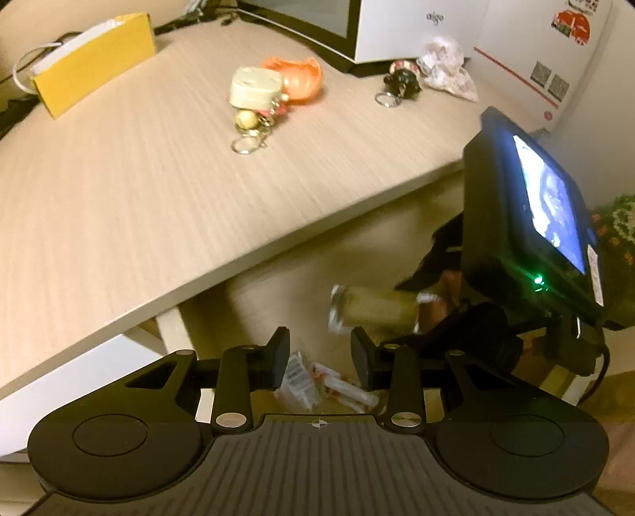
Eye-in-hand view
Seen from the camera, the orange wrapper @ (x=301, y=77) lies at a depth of 214 mm.
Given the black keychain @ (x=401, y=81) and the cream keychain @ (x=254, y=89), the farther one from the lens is the black keychain.
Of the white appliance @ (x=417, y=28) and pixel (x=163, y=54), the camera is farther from pixel (x=163, y=54).
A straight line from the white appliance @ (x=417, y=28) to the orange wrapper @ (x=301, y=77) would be 130 mm long.
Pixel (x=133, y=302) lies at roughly 133 mm from the camera.
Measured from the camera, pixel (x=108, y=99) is 249 mm away.
